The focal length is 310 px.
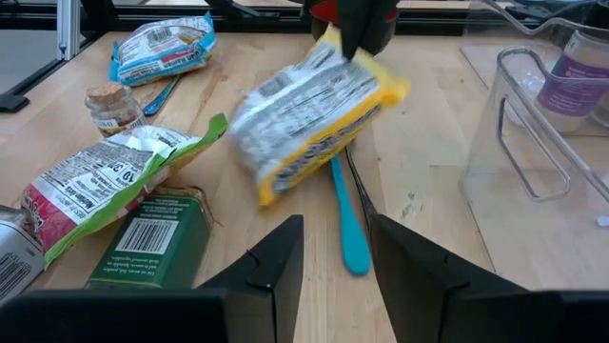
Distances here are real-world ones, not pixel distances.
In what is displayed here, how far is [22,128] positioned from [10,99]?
59 mm

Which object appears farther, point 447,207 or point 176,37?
point 176,37

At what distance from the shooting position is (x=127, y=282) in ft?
0.53

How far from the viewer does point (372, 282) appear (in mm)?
204

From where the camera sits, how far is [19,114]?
1.131 ft

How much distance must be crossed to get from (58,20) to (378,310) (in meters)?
0.57

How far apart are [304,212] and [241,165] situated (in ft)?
0.27

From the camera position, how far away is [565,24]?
0.870ft

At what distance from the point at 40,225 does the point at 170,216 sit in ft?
0.20

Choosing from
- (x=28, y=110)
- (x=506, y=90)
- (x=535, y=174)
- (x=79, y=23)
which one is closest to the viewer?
(x=535, y=174)

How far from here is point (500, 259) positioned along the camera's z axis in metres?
0.21

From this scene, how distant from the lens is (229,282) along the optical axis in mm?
61

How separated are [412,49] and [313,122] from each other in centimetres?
31.7

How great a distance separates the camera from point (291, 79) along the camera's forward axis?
26.9cm

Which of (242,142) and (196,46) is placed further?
(196,46)

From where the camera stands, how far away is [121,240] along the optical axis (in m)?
0.18

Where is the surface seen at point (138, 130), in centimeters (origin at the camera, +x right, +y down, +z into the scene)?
(-11.7, -3.0, 21.4)

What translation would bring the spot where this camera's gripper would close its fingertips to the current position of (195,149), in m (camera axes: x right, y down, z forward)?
(-0.080, -0.034, 0.082)

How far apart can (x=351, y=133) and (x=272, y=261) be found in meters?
0.19

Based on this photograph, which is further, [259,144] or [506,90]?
[259,144]

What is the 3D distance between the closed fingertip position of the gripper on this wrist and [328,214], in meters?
0.14

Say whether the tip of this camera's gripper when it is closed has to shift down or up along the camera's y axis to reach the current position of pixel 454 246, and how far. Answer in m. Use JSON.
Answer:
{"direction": "down", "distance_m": 0.035}

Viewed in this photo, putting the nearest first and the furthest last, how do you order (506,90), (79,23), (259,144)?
(506,90), (259,144), (79,23)

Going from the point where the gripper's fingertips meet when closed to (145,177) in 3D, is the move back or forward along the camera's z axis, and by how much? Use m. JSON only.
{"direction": "forward", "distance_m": 0.060}

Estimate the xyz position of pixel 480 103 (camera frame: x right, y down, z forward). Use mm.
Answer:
(204, -82, 359)

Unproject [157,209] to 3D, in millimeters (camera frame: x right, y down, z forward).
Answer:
(-94, 23, 194)

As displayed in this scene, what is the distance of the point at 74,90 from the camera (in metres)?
0.38
